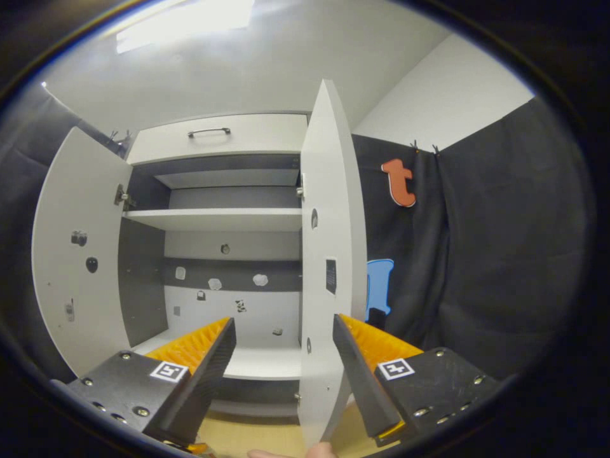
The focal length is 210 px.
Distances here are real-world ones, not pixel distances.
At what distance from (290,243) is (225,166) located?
1.340 feet

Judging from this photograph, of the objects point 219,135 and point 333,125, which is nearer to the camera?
point 333,125

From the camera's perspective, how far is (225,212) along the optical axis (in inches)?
16.73

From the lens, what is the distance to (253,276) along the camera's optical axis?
0.729 m

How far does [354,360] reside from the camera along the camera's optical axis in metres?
0.091

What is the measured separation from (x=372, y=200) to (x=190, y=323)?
37.16 inches

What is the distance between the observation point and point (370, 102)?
1.449 metres

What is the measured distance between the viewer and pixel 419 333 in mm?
793

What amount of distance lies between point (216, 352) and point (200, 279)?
0.687 metres

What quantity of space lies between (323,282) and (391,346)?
16.3cm

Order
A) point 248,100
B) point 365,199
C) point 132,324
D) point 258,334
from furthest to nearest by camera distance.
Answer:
point 248,100
point 365,199
point 258,334
point 132,324

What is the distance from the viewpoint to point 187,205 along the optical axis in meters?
0.666

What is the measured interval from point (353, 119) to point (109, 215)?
206.3 centimetres

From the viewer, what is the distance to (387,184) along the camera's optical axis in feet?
2.839

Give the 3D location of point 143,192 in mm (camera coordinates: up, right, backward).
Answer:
(133, -490, -473)

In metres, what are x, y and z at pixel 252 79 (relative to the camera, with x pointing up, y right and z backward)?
(1.316, -0.356, -1.135)

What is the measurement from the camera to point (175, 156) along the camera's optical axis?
413 mm

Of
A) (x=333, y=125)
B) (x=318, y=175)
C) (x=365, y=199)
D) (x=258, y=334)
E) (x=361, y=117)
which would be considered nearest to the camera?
(x=333, y=125)

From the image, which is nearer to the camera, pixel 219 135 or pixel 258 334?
pixel 219 135

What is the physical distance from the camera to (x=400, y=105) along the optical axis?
1194mm

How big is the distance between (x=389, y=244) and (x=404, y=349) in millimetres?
804

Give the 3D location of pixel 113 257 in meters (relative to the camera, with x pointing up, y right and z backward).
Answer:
(-0.080, -0.473, -0.337)
